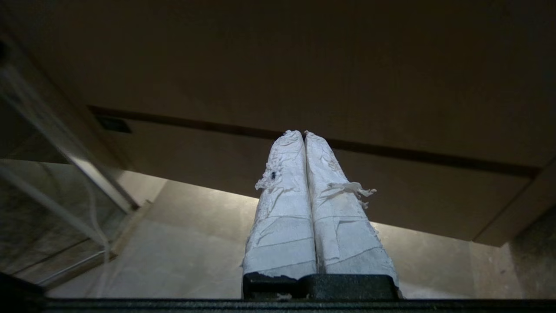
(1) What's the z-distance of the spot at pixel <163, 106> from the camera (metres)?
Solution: 0.641 meters
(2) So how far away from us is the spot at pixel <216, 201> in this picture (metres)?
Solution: 1.086 meters
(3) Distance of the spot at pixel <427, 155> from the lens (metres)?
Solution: 0.522 meters
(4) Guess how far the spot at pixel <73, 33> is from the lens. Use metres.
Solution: 0.540 meters
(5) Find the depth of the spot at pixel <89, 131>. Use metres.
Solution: 0.812 meters
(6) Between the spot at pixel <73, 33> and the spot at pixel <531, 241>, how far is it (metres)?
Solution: 1.025 meters
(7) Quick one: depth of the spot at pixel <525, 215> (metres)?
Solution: 0.563 meters
